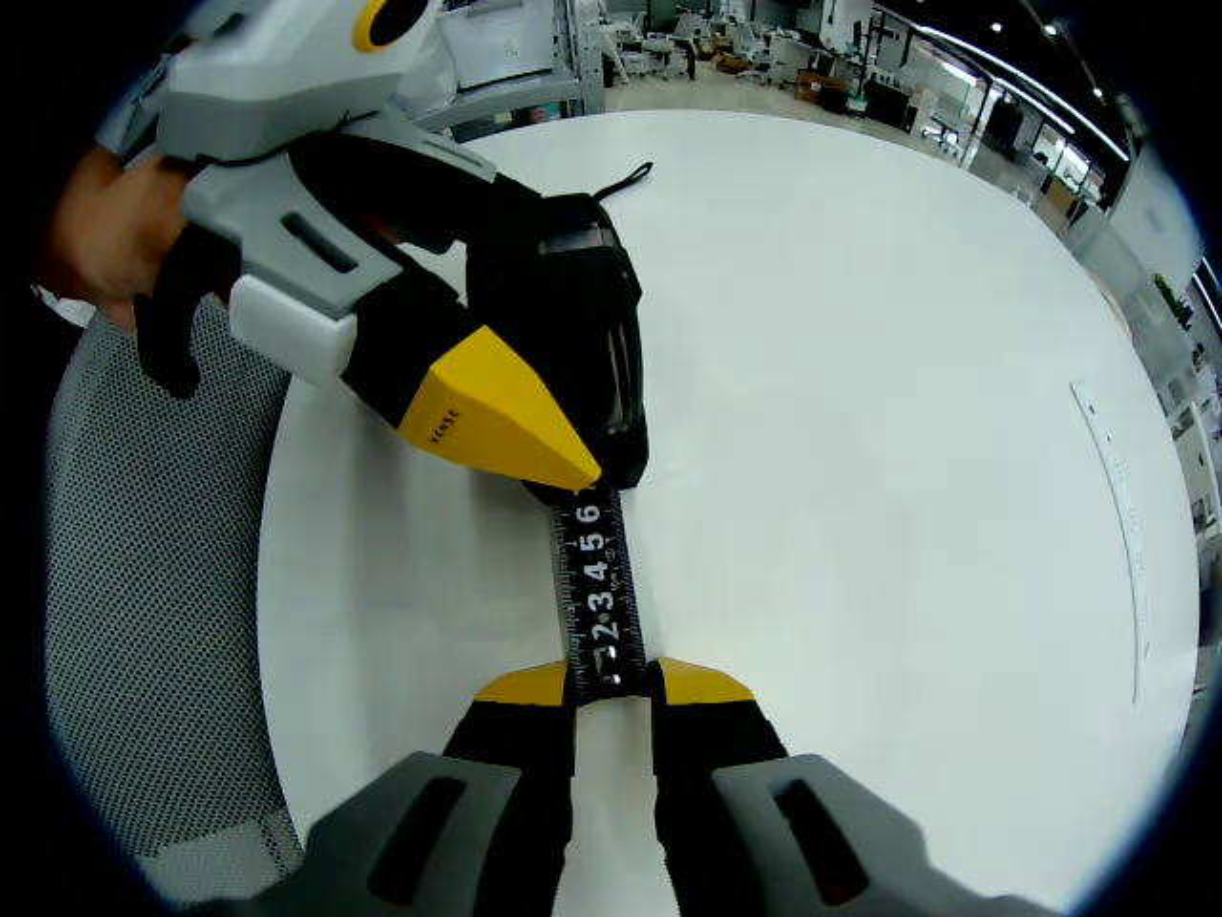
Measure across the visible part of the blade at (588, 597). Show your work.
Physical size ≈ 2.2 cm
Edges: (562, 600), (633, 592)
Size in the image = √((633 - 562)² + (600 - 592)²) = 71 px
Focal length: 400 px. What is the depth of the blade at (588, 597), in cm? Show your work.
Depth = focal length · physical size / size in the image = 400 · 2.2 / 71 = 12.4 cm
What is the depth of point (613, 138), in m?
0.286
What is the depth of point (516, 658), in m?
0.127
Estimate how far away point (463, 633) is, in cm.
13.1
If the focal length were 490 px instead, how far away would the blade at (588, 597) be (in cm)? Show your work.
Depth = focal length · physical size / size in the image = 490 · 2.2 / 71 = 15.2 cm
